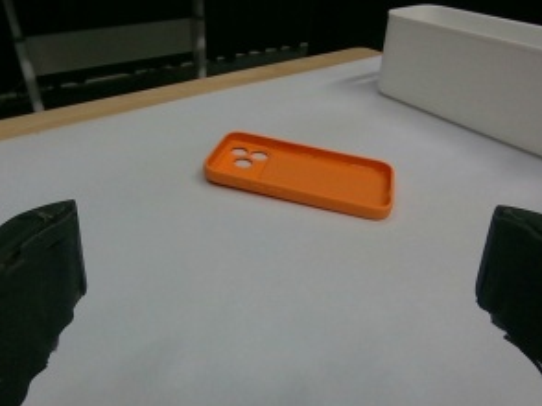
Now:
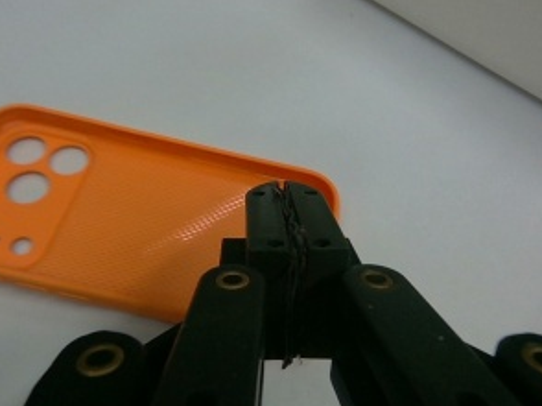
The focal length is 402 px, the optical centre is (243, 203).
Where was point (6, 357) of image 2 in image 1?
[246, 211]
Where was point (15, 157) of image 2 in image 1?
[234, 153]
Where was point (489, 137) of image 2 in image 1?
[482, 160]
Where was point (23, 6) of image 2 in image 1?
[223, 104]
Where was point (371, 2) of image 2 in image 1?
[410, 106]
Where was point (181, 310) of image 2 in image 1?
[321, 202]
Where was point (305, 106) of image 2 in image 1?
[374, 144]
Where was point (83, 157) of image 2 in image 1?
[265, 156]
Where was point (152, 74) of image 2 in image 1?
[292, 130]
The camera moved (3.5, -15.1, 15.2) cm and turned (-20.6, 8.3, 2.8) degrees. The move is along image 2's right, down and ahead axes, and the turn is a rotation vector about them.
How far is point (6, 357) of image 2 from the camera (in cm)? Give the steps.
In image 1: (246, 211)
Lens distortion: small
Without the rotation = (246, 211) rotated by (20.6, -8.3, -2.8) degrees = (182, 61)
Shift in y = 61 - 357 = -296 px
Pixels from centre = 61 - 203 = -142 px
Depth = (focal length * move down - pixels from centre * move ahead) / shift = (402 * (-15.1) - (-142) * 15.2) / (-296) = (-6070.2 - (-2158.4)) / (-296) = -3911.8 / (-296) = 13.2 cm
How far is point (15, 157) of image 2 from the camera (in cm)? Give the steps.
In image 1: (234, 153)
Lens distortion: small
Without the rotation = (234, 153) rotated by (20.6, -8.3, -2.8) degrees = (163, -8)
Shift in y = -8 - 157 = -165 px
Pixels from centre = -8 - 203 = -211 px
Depth = (focal length * move down - pixels from centre * move ahead) / shift = (402 * (-15.1) - (-211) * 15.2) / (-165) = (-6070.2 - (-3207.2)) / (-165) = -2863 / (-165) = 17.4 cm
